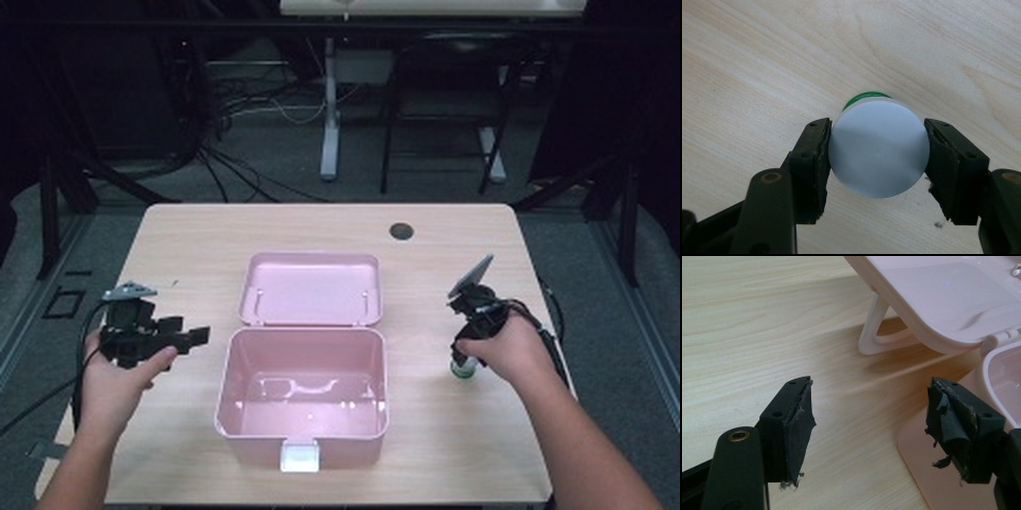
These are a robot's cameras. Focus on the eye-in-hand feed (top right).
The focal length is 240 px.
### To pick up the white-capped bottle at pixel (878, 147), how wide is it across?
0.039 meters

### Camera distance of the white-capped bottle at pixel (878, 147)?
0.089 meters

